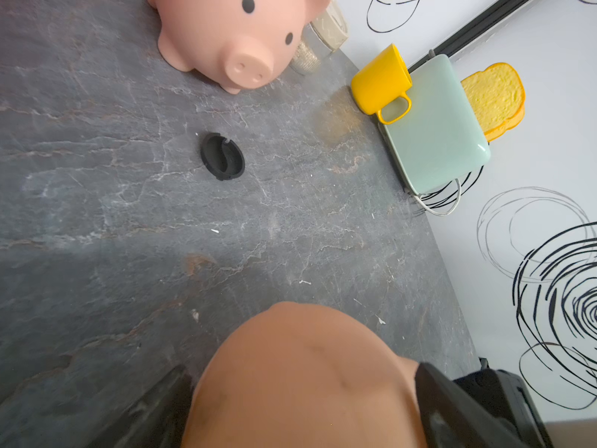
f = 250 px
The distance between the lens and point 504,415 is 5.4 inches.
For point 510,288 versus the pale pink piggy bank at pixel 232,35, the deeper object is point 510,288.
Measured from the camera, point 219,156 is 7.6 inches away.
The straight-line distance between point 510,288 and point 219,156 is 27.7 inches.
